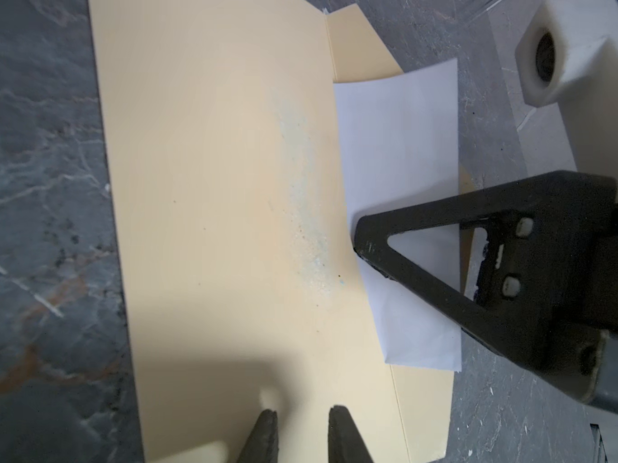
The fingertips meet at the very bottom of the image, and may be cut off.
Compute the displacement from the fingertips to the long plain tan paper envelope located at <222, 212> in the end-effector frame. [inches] left: 1.0 inches, up: 2.2 inches, forward: 1.4 inches
